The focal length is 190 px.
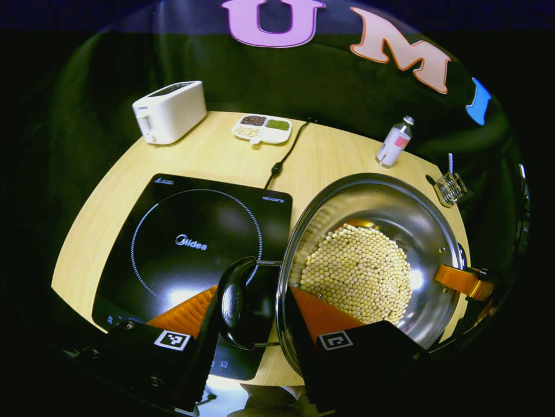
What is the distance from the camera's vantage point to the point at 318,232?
0.688 feet

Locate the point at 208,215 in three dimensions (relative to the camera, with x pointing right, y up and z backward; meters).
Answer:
(-0.100, -0.012, -0.254)

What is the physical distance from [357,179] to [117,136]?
67.3cm

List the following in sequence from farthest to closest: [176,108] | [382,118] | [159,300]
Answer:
[382,118], [176,108], [159,300]

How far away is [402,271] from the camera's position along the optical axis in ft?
0.679

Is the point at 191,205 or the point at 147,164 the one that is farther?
the point at 147,164

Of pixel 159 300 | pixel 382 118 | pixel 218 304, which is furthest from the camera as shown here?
pixel 382 118

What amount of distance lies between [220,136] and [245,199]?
29.5 centimetres

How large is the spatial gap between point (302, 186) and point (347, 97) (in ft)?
1.313

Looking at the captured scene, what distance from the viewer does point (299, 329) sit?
0.263 feet

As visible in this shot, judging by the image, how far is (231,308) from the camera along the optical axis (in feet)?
0.325

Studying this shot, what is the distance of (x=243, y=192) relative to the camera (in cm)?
28.9

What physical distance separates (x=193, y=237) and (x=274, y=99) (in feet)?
1.839

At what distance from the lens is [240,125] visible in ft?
1.581

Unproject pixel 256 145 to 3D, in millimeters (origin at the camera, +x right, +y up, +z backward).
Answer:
(-52, 188, -455)

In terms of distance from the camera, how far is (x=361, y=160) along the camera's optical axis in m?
0.486

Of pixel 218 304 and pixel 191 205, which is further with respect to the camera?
pixel 191 205

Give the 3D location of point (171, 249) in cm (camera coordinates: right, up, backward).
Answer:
(-14.1, -6.3, -21.3)

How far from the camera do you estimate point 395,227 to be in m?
0.230

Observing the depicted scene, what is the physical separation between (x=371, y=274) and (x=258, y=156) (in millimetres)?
368

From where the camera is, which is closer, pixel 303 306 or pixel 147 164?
pixel 303 306

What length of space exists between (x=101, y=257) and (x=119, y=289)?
140mm

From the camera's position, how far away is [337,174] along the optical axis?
42.8 cm
